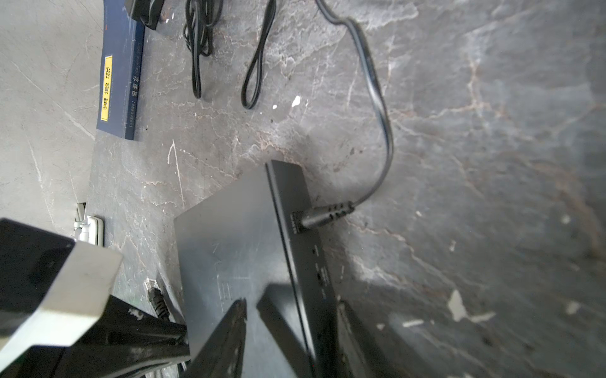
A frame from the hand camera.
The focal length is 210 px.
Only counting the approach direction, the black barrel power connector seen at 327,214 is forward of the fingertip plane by 1.4 cm.
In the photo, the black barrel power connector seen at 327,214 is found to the right of the gripper.
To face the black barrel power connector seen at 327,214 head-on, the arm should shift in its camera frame up.
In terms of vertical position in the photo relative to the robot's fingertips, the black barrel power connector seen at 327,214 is further up.
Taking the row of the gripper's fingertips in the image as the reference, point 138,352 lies below it.
